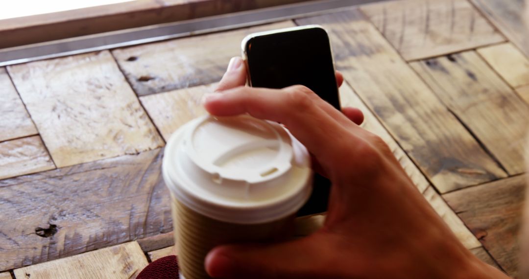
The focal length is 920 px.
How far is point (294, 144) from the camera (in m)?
0.556
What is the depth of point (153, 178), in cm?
78.0
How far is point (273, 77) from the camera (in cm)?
67.9
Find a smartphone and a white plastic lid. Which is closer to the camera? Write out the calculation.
Smartphone: pixel (295, 69), depth ~ 68.7 cm
White plastic lid: pixel (237, 169), depth ~ 52.8 cm
Compare the depths: 52.8 < 68.7
Closer: white plastic lid
